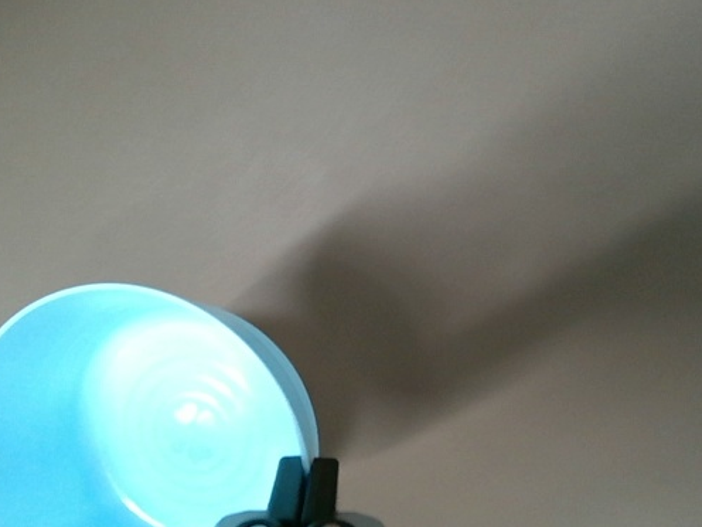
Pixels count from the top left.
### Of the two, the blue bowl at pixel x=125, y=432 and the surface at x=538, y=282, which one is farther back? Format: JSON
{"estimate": "surface at x=538, y=282"}

